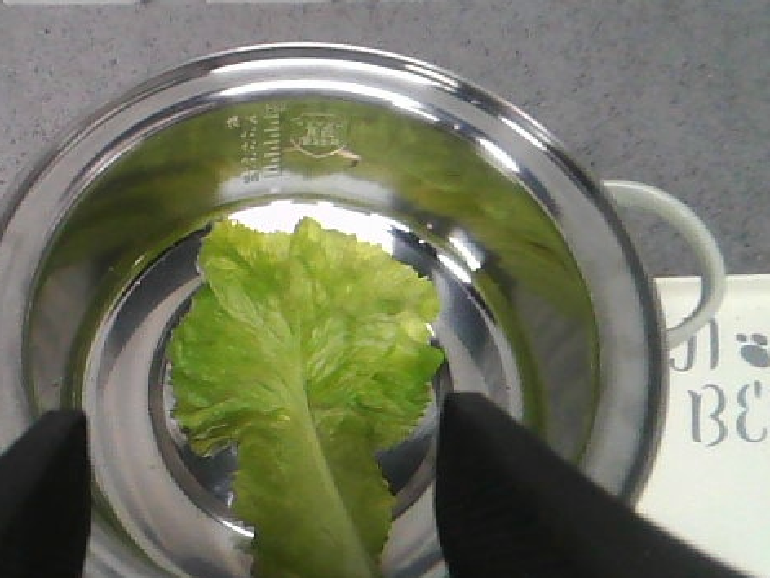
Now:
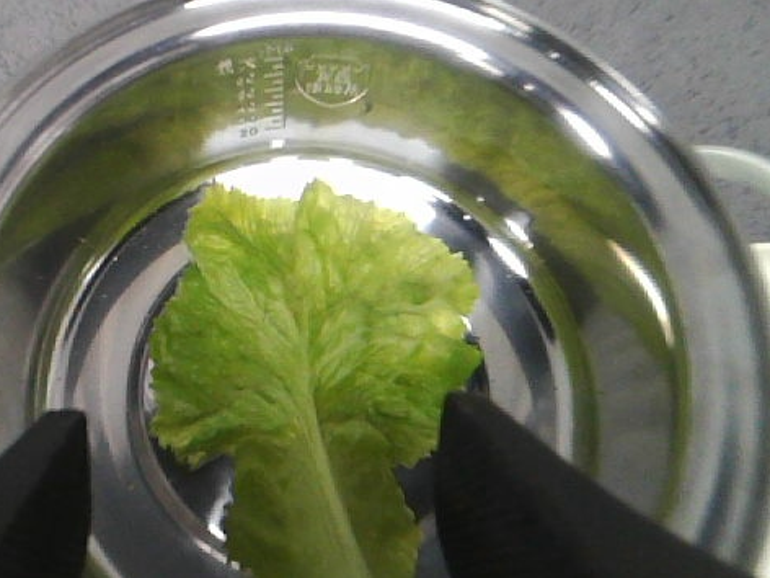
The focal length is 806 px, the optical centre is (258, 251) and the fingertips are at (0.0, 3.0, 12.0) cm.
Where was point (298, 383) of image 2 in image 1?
[292, 376]
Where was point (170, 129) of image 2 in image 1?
[186, 176]
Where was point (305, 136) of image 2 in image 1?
[298, 183]
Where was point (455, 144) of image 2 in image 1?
[419, 187]
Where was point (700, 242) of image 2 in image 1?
[606, 251]
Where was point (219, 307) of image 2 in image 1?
[226, 319]
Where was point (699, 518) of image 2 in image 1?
[602, 451]
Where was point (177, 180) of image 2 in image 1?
[191, 219]
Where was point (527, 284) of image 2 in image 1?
[482, 303]
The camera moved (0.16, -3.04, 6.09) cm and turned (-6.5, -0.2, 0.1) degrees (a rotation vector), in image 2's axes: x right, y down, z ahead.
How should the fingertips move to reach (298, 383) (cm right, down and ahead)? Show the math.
Same point in image 1: (292, 376)
Lens distortion: small
Without the rotation = (292, 376) rotated by (6.5, 0.2, -0.1) degrees = (295, 284)
Shift in y = 284 - 383 = -99 px
Pixels from centre = 284 - 251 = 33 px
Depth = (focal length * move down - pixels from centre * move ahead) / shift = (806 * (-3.04) - 33 * 6.09) / (-99) = (-2450.24 - 200.97) / (-99) = -2651.21 / (-99) = 26.8 cm
Right of the camera = (x - centre x) * depth / focal length = (298 - 258) * 26.8 / 806 = 1.3 cm
Down from the camera = (y - centre y) * depth / focal length = (383 - 251) * 26.8 / 806 = 4.4 cm
Offset = (right, down, depth) - fingertips = (1.3, 4.4, 26.8) - (0.0, 3.0, 12.0) = (1.3, 1.4, 14.8) cm
Between the fingers? no
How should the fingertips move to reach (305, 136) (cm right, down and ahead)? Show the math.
Same point in image 1: (298, 183)
Lens distortion: small
Without the rotation = (298, 183) rotated by (6.5, 0.2, -0.1) degrees = (301, 90)
Shift in y = 90 - 136 = -46 px
Pixels from centre = 90 - 251 = -161 px
Depth = (focal length * move down - pixels from centre * move ahead) / shift = (806 * (-3.04) - (-161) * 6.09) / (-46) = (-2450.24 - (-980.49)) / (-46) = -1469.75 / (-46) = 32.0 cm
Right of the camera = (x - centre x) * depth / focal length = (305 - 258) * 32.0 / 806 = 1.9 cm
Down from the camera = (y - centre y) * depth / focal length = (136 - 251) * 32.0 / 806 = -4.6 cm
Offset = (right, down, depth) - fingertips = (1.9, -4.6, 32.0) - (0.0, 3.0, 12.0) = (1.9, -7.6, 20.0) cm
Between the fingers? no
